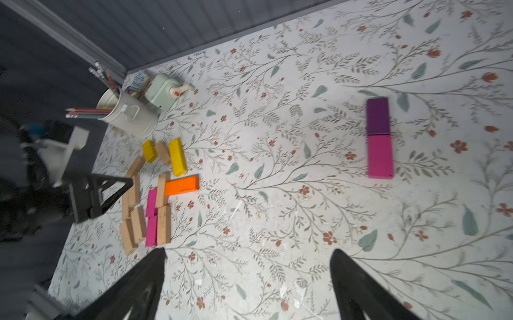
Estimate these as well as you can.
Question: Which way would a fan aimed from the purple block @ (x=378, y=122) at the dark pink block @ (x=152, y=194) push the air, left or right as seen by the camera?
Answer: left

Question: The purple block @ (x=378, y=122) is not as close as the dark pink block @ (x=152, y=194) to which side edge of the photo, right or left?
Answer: left

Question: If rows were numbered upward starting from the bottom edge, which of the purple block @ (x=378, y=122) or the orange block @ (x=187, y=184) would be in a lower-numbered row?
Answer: the orange block

